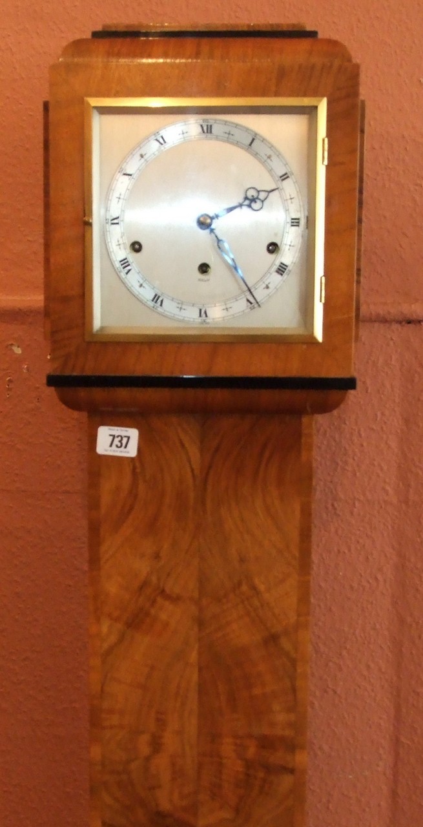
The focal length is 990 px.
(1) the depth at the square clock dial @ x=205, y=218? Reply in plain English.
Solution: Measured from the camera, the square clock dial @ x=205, y=218 is 0.940 meters away.
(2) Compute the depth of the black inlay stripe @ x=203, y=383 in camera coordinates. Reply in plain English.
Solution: The black inlay stripe @ x=203, y=383 sits 0.926 meters from the camera.
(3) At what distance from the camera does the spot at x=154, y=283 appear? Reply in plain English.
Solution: The spot at x=154, y=283 has a depth from the camera of 0.948 meters.
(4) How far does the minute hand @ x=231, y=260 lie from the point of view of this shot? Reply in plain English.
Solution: The minute hand @ x=231, y=260 has a depth from the camera of 0.945 meters.
